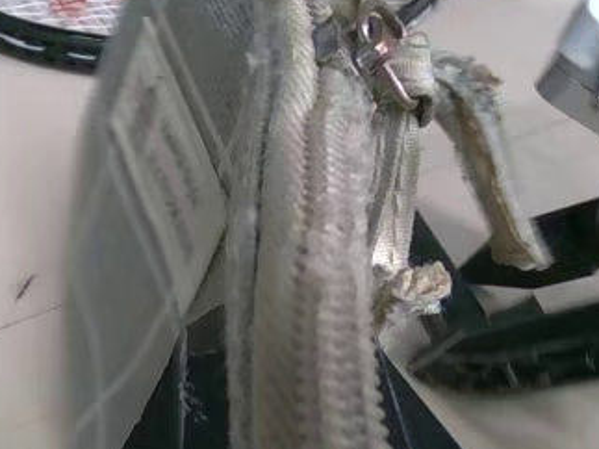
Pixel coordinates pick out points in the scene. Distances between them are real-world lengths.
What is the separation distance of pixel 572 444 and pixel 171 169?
0.608 feet

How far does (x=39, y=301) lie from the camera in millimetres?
250

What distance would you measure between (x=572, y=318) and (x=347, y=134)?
181 millimetres

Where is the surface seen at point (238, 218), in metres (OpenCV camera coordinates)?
(-0.006, -0.001, 0.069)

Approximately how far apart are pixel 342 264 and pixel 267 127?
0.018 meters

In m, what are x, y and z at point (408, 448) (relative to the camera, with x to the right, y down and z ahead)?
(0.010, 0.020, 0.066)

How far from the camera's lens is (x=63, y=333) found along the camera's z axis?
0.241 meters

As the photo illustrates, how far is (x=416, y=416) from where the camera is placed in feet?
0.226

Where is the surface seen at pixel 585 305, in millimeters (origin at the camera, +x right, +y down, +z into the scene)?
(86, 25, 234)

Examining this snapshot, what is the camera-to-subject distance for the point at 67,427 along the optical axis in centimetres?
21.2

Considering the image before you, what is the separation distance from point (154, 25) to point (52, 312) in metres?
0.141

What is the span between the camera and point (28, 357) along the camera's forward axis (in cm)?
23.0

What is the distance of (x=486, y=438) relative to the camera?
244 millimetres

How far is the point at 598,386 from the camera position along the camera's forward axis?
0.275m

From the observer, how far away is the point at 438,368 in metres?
0.256

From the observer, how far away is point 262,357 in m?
0.060
